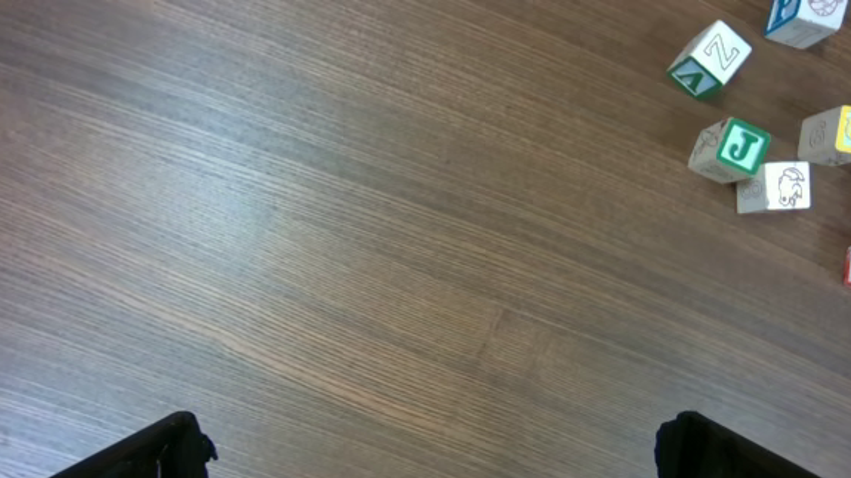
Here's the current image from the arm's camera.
Q1. fingertips to the pale cube seen at <774, 191>, forward component along the gripper's axis only in inches? Just the number.
A1. 9.0

Q2. In which direction and by how much should the end effector translate sideways to align with the pale cube seen at <774, 191> in inches?
A2. 8.6 to the right

